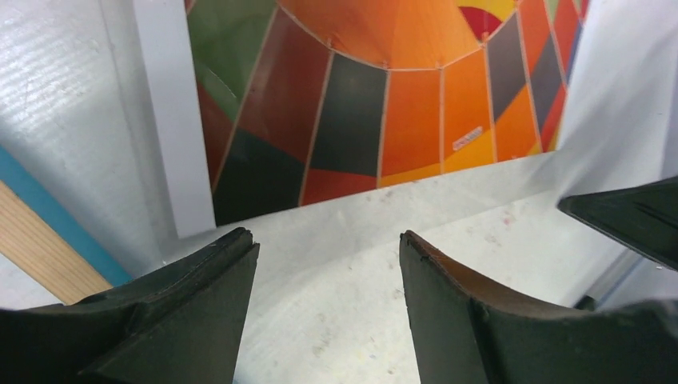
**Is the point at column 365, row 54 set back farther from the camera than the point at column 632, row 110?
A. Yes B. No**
B.

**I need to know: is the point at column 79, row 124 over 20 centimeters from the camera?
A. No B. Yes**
A.

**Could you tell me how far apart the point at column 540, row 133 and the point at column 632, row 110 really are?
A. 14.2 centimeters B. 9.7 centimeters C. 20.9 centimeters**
A.

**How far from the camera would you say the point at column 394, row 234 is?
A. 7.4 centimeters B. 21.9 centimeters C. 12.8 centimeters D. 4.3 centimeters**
B.

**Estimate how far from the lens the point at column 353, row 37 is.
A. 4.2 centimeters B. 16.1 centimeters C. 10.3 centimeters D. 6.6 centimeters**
B.

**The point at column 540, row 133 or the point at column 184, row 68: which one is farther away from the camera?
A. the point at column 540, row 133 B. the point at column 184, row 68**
A.

